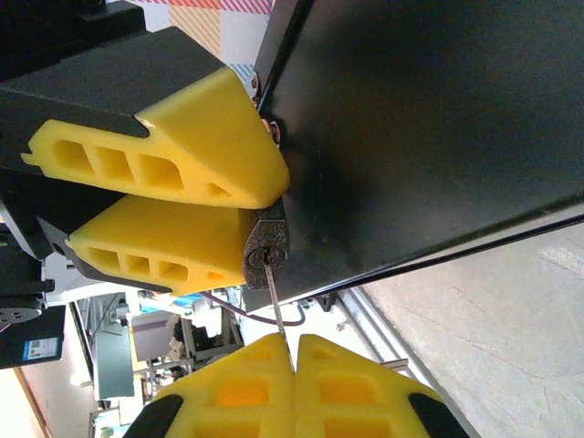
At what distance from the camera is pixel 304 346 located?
0.082 meters

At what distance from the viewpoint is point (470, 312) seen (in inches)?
10.94

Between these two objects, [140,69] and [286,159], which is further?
[286,159]

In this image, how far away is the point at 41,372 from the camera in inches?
150.36

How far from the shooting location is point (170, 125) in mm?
83

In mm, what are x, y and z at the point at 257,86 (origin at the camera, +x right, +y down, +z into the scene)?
(-12, -53, 140)

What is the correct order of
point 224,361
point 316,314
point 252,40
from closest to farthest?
point 224,361 → point 316,314 → point 252,40

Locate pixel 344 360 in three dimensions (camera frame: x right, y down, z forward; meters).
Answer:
(0.012, 0.029, 0.075)

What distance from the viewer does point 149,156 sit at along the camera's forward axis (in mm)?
91

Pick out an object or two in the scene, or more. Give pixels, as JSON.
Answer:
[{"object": "key", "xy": [278, 315]}]

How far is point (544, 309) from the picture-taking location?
0.224 metres

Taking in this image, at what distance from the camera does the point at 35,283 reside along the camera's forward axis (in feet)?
1.163

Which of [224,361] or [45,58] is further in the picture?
[45,58]

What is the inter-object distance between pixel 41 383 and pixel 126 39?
4977mm

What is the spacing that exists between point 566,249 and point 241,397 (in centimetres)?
22.1

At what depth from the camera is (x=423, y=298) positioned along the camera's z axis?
32.5cm

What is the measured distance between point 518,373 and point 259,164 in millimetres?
254

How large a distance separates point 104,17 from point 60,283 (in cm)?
34.4
